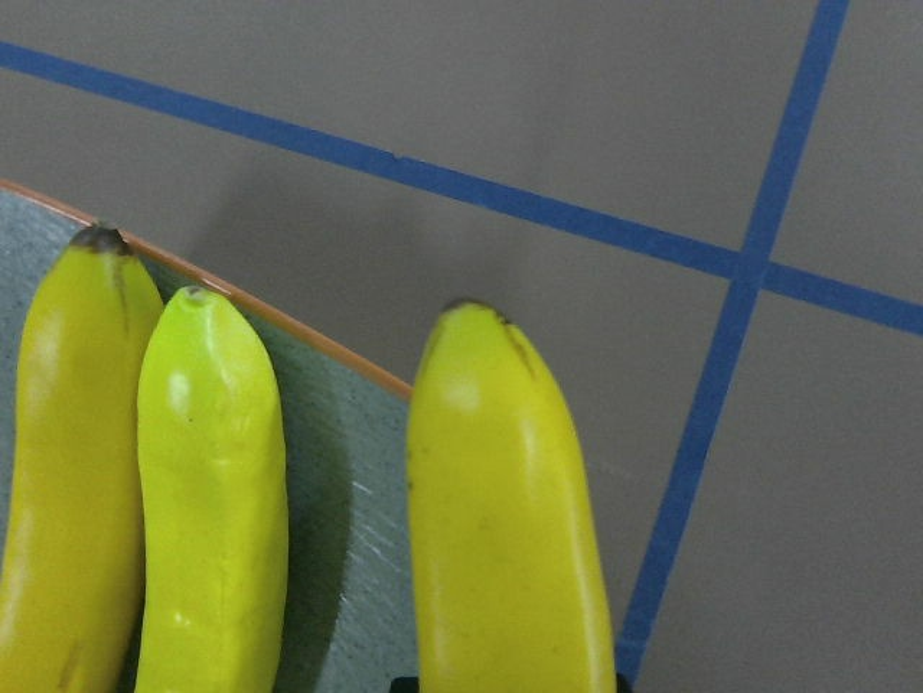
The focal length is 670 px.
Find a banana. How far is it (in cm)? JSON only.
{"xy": [72, 583], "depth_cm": 19.3}
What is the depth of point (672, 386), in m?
0.237
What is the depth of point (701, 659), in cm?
23.5
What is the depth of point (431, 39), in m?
0.251
